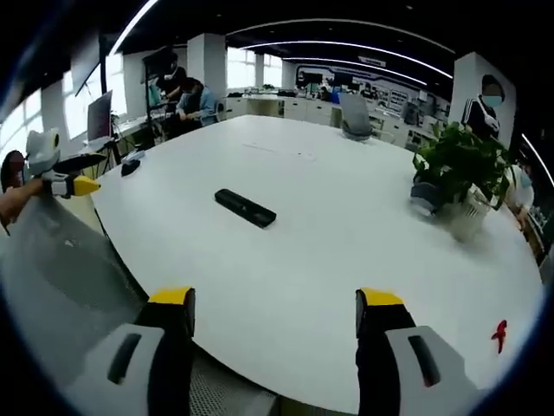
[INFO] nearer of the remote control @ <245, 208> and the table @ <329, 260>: table
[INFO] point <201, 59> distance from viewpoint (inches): 111.8
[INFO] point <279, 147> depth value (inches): 26.1
